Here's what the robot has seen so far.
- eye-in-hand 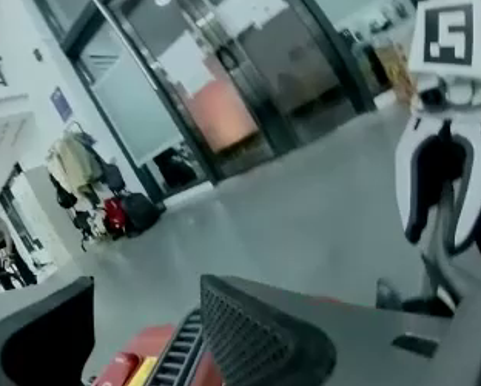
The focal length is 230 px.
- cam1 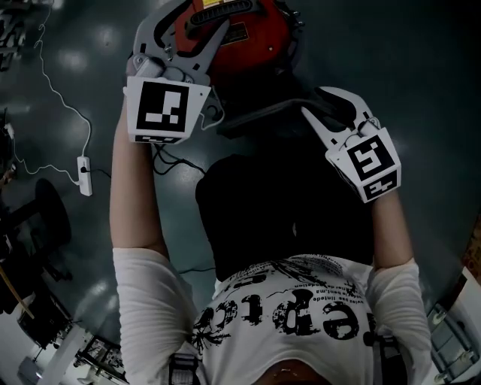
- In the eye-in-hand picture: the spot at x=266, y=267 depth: 1.0 m
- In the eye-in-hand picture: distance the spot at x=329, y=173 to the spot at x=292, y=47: 1.2 m
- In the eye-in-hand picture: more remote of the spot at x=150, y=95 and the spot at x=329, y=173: The spot at x=150, y=95
